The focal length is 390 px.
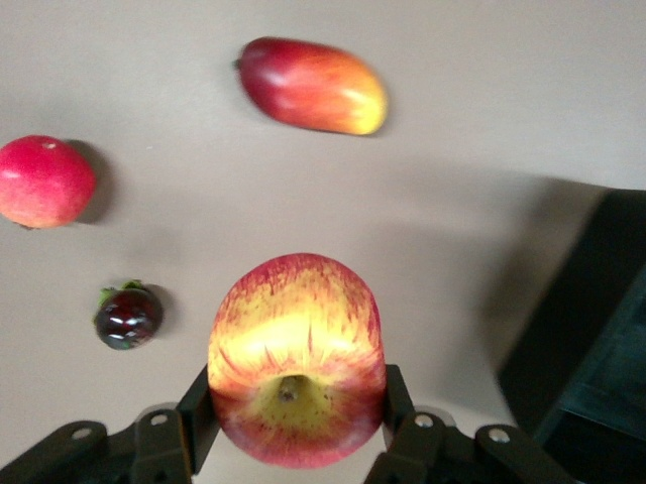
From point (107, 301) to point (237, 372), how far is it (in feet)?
1.004

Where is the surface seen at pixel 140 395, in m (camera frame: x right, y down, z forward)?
(-0.210, 0.170, 0.441)

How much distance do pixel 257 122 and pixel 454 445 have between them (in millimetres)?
312

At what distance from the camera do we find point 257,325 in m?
0.127

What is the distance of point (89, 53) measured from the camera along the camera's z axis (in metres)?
0.344

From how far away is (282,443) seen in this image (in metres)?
0.136

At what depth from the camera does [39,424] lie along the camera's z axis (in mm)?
460

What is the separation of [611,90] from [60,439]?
0.425 meters

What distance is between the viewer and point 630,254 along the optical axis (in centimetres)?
29.4

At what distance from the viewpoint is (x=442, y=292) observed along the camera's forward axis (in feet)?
1.265

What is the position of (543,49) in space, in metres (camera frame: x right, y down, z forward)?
(0.181, -0.164, 0.323)

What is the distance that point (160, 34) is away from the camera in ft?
1.102

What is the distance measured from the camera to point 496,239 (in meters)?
0.369

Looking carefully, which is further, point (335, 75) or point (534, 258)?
point (534, 258)

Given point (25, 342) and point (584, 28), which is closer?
point (584, 28)

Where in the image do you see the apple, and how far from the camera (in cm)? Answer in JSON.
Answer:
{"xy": [295, 353], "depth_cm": 12.4}

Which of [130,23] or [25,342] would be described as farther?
[25,342]

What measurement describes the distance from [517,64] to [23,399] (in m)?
0.625
